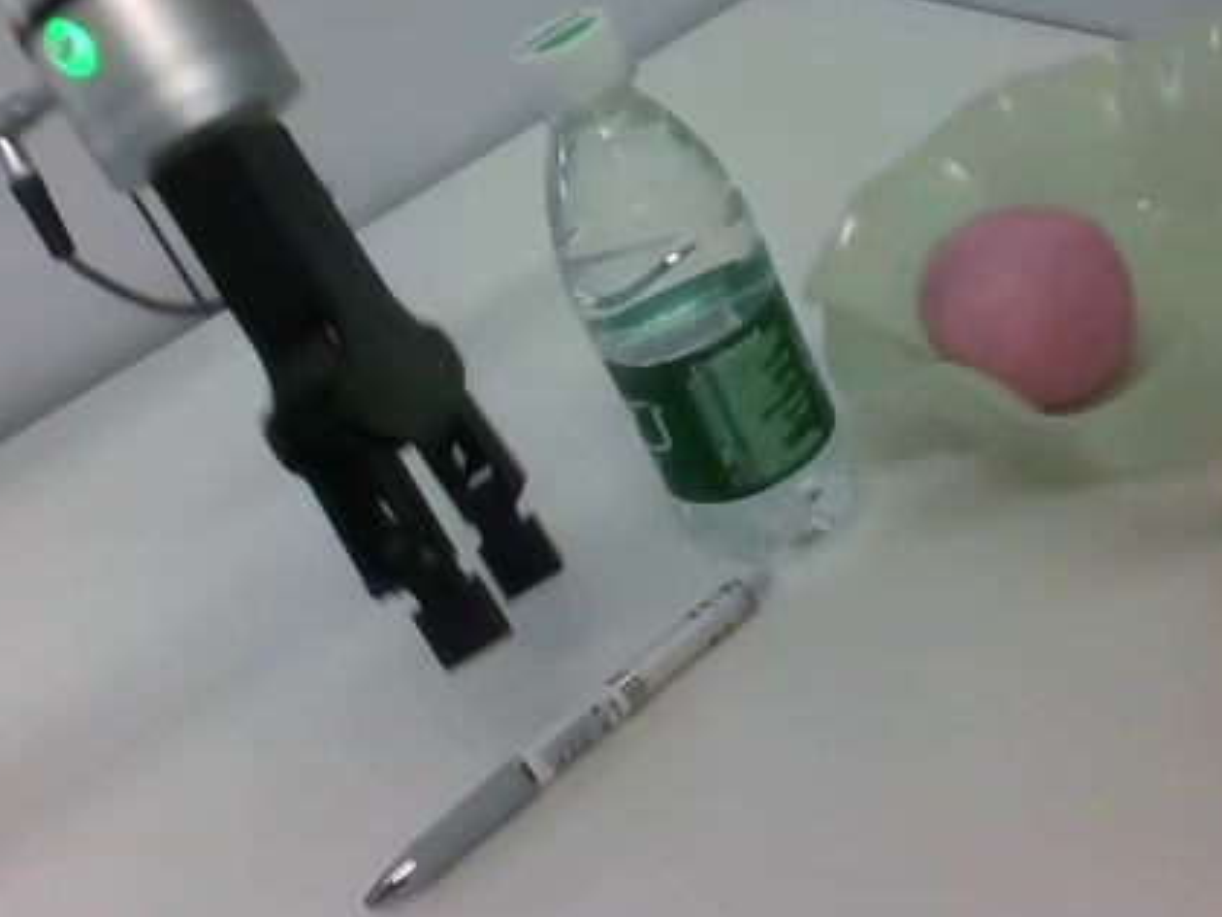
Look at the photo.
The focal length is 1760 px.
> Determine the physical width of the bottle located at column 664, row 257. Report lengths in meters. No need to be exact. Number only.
0.06
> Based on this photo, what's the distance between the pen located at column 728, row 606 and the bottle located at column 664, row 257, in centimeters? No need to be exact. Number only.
11
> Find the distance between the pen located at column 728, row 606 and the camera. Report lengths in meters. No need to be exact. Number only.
0.52
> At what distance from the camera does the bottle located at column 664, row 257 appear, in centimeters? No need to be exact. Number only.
50
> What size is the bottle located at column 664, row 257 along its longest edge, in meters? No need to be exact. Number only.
0.18
